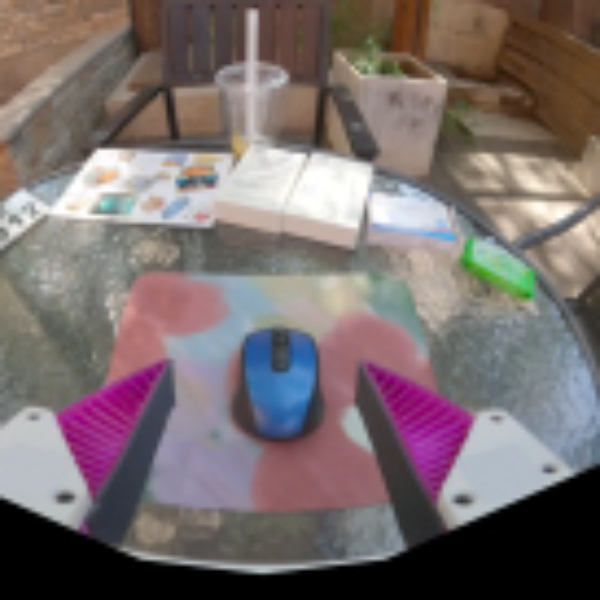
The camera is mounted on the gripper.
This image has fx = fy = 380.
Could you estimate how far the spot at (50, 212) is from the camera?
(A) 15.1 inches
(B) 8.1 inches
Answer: (A)
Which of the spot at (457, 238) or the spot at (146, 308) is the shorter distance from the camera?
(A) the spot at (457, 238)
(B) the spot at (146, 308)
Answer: (B)
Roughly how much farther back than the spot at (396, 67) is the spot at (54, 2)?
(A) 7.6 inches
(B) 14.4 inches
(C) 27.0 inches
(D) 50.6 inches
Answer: (B)
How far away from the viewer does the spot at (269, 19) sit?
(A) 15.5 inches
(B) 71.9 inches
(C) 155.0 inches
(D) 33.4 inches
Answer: (D)
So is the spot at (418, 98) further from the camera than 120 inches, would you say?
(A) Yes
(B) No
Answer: (B)
